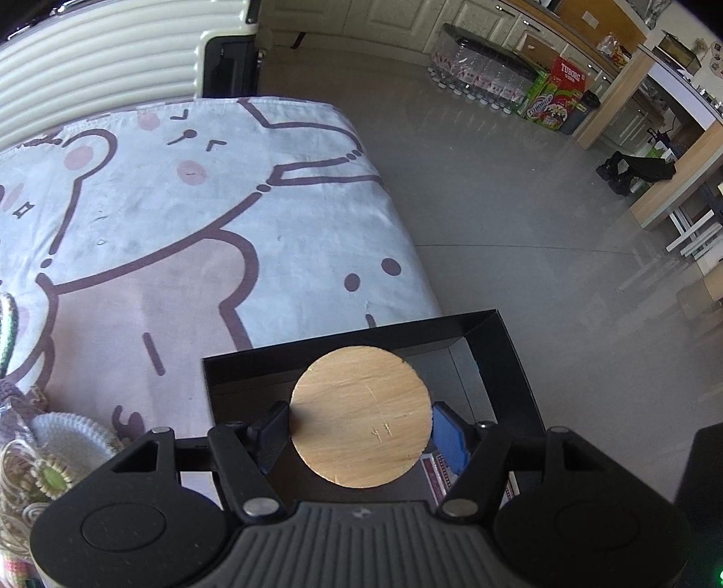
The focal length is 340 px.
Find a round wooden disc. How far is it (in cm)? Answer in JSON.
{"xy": [360, 416], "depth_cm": 14.1}
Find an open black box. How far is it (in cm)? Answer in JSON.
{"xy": [511, 348], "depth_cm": 21.8}
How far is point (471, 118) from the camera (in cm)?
91.2
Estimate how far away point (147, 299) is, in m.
0.221
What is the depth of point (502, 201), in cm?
71.4
